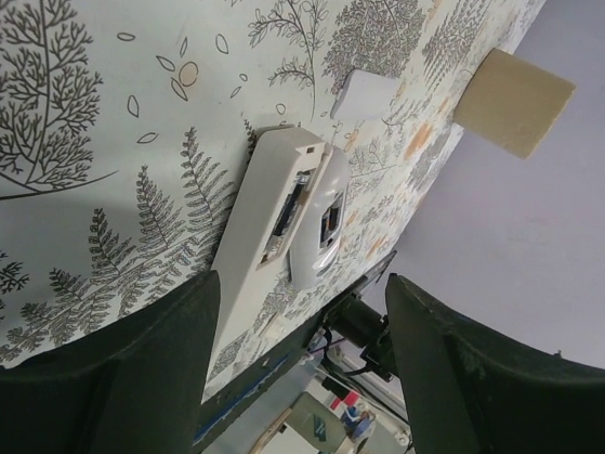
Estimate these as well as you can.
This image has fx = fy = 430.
camera to the point at [36, 443] distance pls
54mm
Can you tell how far the point at [229, 240] is from the camera?
186mm
What depth does the camera see the point at [478, 267] at?
841mm
